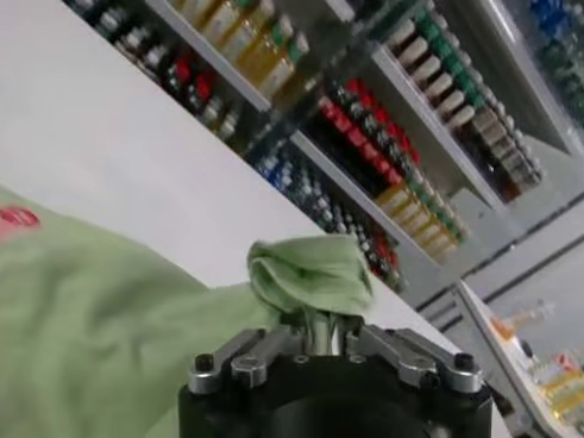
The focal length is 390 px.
[request] Measure the spot at pixel [509, 344] to the spot at pixel [247, 185], straight line. [cm] Round it. Just the number.
[reply] 134
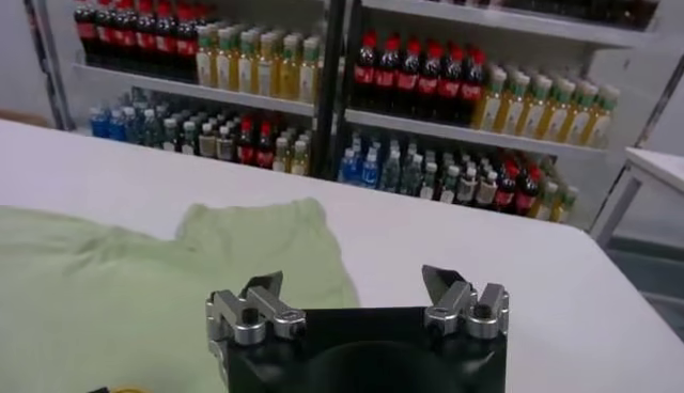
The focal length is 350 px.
[request] Measure the spot at pixel [610, 53] to the spot at pixel [185, 139], straight line. [cm] Round it. Just the number.
[reply] 160
